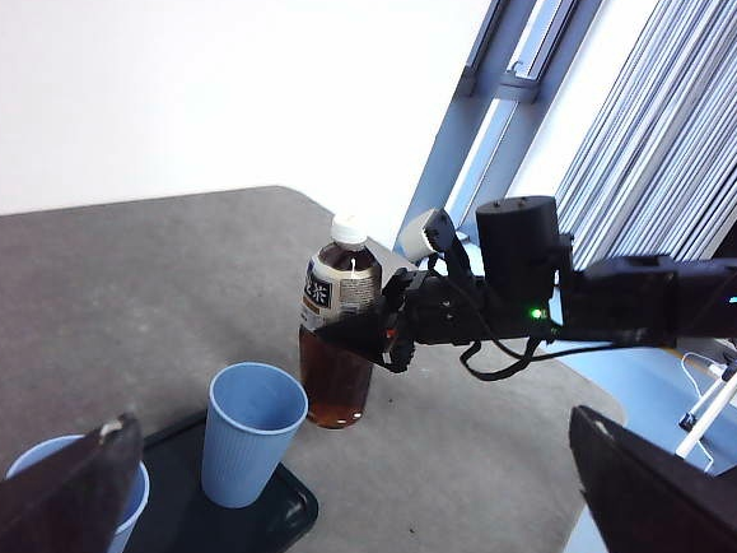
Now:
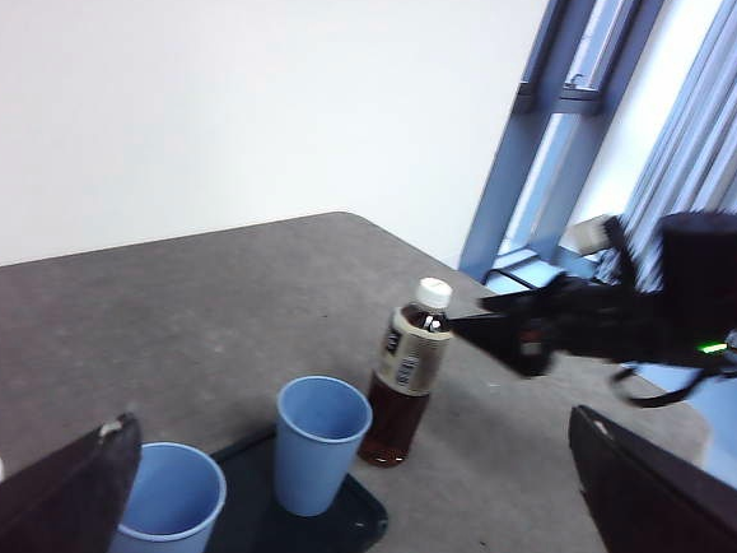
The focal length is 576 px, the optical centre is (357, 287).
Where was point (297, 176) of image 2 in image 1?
[234, 146]
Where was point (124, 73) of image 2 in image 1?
[45, 21]
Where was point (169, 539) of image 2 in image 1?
hidden
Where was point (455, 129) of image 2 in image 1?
[398, 108]
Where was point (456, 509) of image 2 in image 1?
[387, 496]
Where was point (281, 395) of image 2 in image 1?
[213, 384]
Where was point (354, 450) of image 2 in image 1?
[289, 440]
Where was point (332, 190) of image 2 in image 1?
[271, 163]
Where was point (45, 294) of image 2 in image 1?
out of view
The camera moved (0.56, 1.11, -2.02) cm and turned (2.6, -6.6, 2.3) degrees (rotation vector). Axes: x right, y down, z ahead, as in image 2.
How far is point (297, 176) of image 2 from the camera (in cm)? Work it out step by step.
In image 1: (234, 146)
Lens distortion: small
With the camera's turn undone = (234, 146) rotated by (-2.6, 6.6, -2.3) degrees = (298, 179)
Disparity in y = 179 - 176 = 3 px, too small to triangulate
Estimated depth ≈ 110.9 cm
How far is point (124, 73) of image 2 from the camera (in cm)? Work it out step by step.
In image 1: (45, 21)
Lens distortion: small
With the camera's turn undone = (45, 21) rotated by (-2.6, 6.6, -2.3) degrees = (122, 76)
Disparity in y = 76 - 73 = 3 px, too small to triangulate
Estimated depth ≈ 76.3 cm
